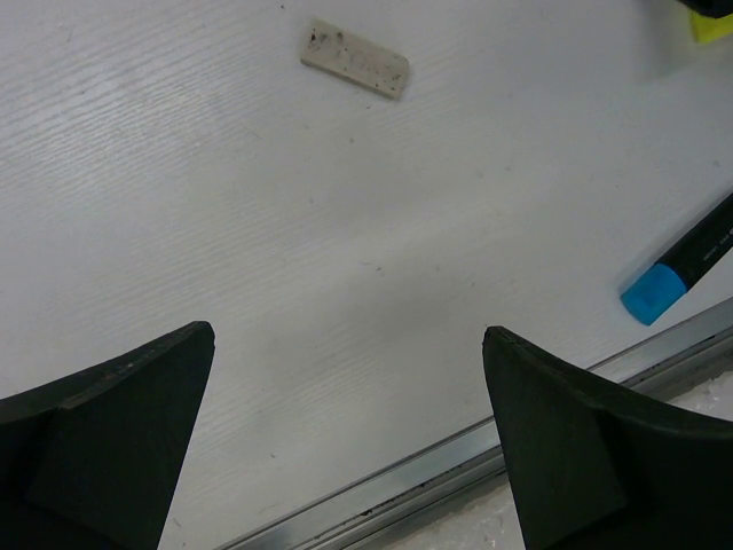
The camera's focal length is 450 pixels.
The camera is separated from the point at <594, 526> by 7.8 cm.
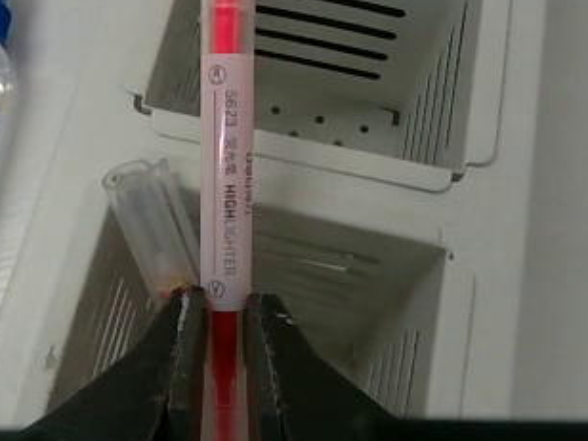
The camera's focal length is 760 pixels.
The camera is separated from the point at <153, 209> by 16.0 cm.
